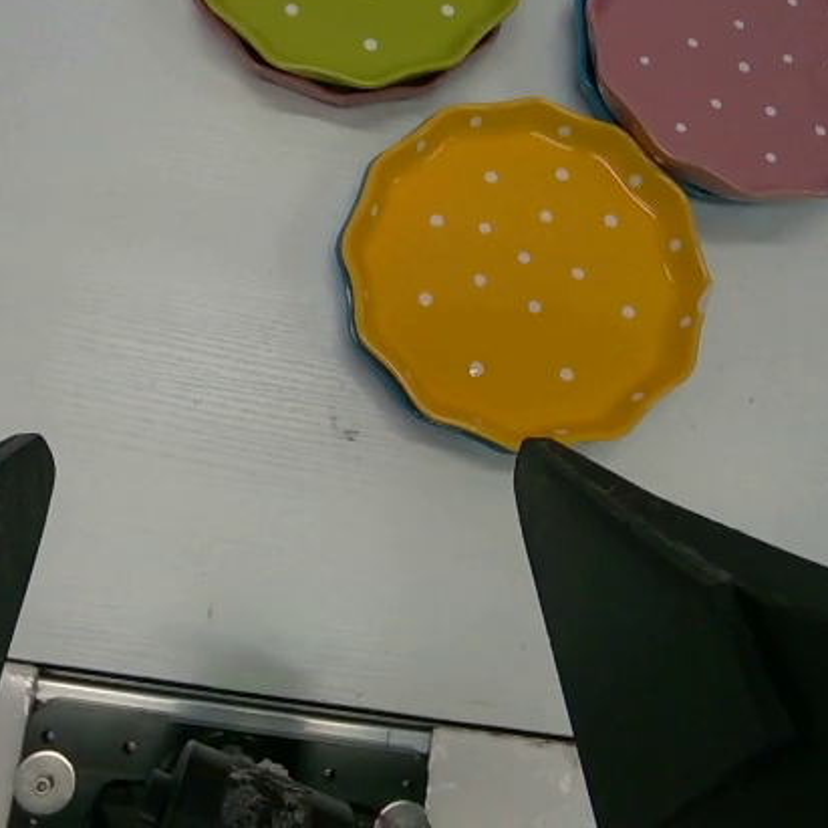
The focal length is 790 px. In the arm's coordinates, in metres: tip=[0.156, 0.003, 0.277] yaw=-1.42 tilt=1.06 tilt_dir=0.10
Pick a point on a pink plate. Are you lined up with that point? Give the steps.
Pink plate: pixel (752, 61)
Where the gripper would land if lowered straight down: (252, 481)
Error right in the picture ~ 0.279 m
Error up in the picture ~ 0.237 m
Picture right, in the arm's axes = (cos(yaw), sin(yaw)) = (cos(-1.42), sin(-1.42)) = (0.150, -0.989)
Picture up, in the arm's axes = (-sin(yaw), cos(yaw)) = (0.989, 0.150)
Move = error right * picture right + error up * picture up = 0.279 * (0.150, -0.989) + 0.237 * (0.989, 0.150) = (0.276, -0.240) m
Goal = tip + move = (0.156, 0.003) + (0.276, -0.240) = (0.432, -0.237) m
Distance to move = sqrt(0.276**2 + (-0.240)**2) = 0.366 m
Lined up (within 0.02 m)? 0.366 >= 0.02, so no
